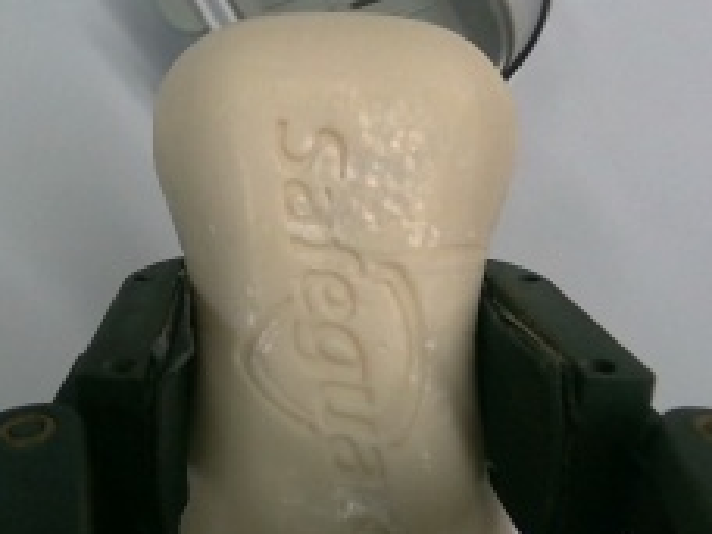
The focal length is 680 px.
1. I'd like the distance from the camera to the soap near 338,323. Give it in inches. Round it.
Roughly 3 inches.
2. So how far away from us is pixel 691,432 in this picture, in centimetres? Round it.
7 centimetres from the camera.
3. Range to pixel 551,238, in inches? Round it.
Approximately 9 inches.
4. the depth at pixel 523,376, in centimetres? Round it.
The depth is 8 centimetres.
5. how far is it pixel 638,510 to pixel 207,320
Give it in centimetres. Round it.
5 centimetres
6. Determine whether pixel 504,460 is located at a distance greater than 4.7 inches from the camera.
No
